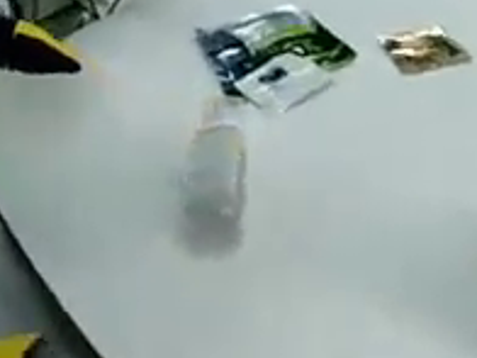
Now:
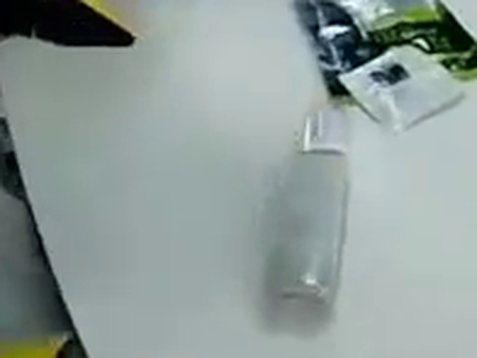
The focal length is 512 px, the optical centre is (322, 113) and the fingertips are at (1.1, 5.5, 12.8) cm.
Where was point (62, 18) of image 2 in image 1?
[27, 53]
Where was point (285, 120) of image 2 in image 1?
[193, 120]
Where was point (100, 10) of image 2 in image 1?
[56, 46]
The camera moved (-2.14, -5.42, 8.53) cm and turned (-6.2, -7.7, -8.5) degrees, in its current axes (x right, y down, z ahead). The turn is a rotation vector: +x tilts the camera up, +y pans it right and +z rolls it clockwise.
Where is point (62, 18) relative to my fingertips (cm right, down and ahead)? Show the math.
Same point in image 1: (27, 53)
Lens distortion: too large to triangulate
Depth by eye ≈ 20.0 cm
Right of the camera ≈ -11.4 cm
Down from the camera ≈ -4.2 cm
Offset = (right, down, depth) − fingertips = (-11.4, -4.2, 20.0) − (1.1, 5.5, 12.8) = (-12.5, -9.7, 7.2) cm
Would the fingertips close on that exact spot? no
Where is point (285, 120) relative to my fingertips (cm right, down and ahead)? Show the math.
Same point in image 1: (193, 120)
Lens distortion: small
With the camera's turn undone = (193, 120) rotated by (6.2, 7.7, 8.5) degrees = (268, 51)
Shift in y = 51 − 120 = -69 px
Pixels from centre = 51 − 113 = -62 px
Depth = (focal length × move down − pixels from centre × move ahead) / shift = (512 × (-5.42) − (-62) × 8.53) / (-69) = (-2775.04 − (-528.86)) / (-69) = -2246.18 / (-69) = 32.6 cm
Right of the camera = (x − centre x) × depth / focal length = (285 − 322) × 32.6 / 512 = -2.4 cm
Down from the camera = (y − centre y) × depth / focal length = (120 − 113) × 32.6 / 512 = 0.4 cm
Offset = (right, down, depth) − fingertips = (-2.4, 0.4, 32.6) − (1.1, 5.5, 12.8) = (-3.5, -5.1, 19.8) cm
Would the fingertips close on that exact spot? no
